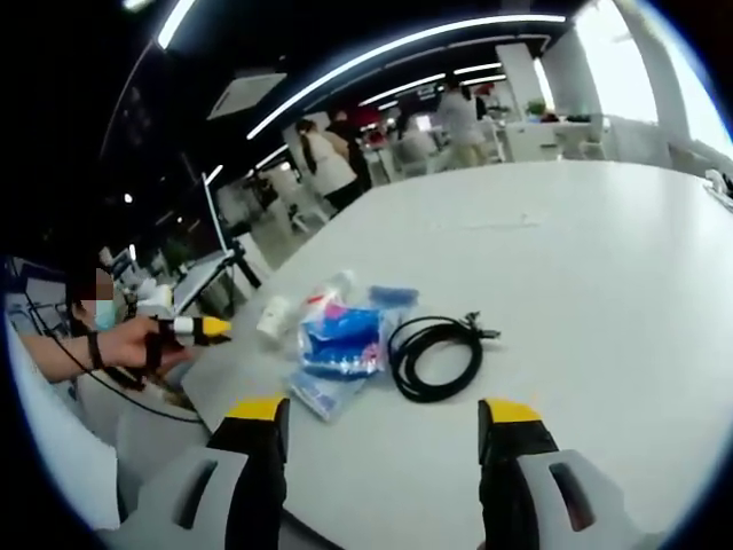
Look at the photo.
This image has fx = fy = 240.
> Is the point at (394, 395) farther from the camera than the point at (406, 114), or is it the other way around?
The point at (406, 114).
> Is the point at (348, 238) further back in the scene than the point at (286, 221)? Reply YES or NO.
NO.
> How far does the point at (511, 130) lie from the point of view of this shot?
2.081 metres.
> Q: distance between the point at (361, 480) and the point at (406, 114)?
3.435 metres.
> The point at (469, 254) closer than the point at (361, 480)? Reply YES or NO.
NO.
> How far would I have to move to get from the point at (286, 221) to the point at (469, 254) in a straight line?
4.058 metres.
